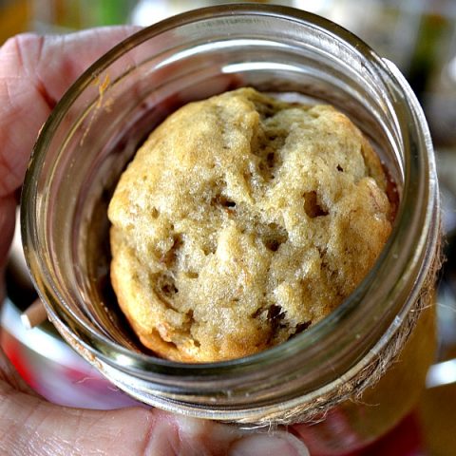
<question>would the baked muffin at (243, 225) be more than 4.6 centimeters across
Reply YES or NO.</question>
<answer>YES</answer>
